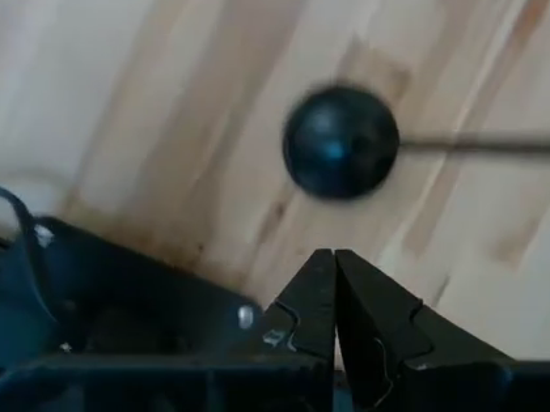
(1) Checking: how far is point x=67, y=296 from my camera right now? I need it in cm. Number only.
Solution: 21.4
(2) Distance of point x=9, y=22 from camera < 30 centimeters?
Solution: yep
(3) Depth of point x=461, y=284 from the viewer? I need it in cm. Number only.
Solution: 28.2
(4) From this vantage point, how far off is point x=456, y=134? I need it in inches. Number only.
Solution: 10.4
